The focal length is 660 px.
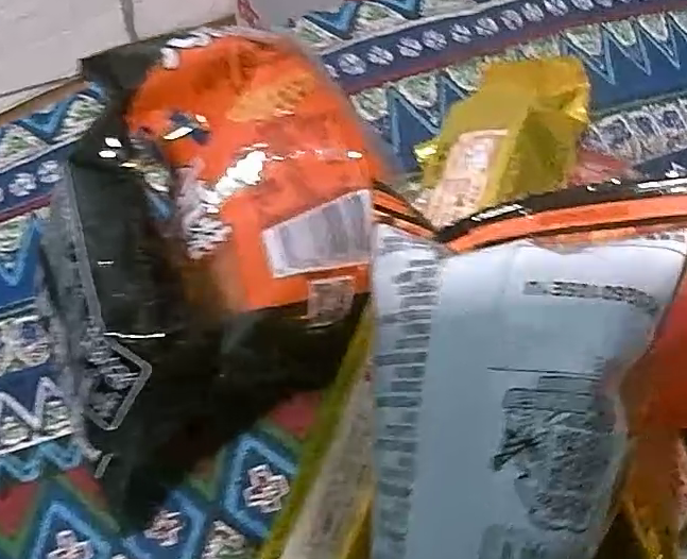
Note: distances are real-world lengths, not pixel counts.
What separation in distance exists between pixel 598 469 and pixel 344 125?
133 mm

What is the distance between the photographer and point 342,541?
150 millimetres

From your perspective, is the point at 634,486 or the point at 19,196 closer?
the point at 634,486

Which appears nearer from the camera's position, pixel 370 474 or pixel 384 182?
pixel 370 474

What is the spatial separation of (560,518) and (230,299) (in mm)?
109

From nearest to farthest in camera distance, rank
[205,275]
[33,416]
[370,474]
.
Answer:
[370,474] < [205,275] < [33,416]

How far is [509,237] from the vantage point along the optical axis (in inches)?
5.11

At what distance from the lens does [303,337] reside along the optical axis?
177 millimetres

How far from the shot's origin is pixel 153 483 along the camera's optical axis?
0.631 feet

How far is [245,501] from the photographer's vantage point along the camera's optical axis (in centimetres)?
20.4

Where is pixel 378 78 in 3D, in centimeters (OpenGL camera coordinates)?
(1.6, 9.4, -29.3)

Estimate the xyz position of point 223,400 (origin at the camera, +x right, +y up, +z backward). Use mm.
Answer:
(-32, -31, -168)

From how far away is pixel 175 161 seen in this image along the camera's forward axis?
0.216 metres

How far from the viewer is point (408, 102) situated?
291 mm

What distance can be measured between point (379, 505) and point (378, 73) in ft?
0.722

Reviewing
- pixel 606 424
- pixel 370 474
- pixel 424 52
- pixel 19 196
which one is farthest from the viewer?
pixel 424 52

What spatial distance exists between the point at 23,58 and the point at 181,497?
31.04 inches

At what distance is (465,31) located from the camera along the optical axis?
302 mm

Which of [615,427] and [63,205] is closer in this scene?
[615,427]

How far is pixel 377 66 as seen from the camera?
294mm

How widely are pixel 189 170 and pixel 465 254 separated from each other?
0.115 m

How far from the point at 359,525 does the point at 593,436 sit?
0.071 metres

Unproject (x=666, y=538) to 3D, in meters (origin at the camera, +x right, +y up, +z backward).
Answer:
(0.094, -0.070, -0.160)
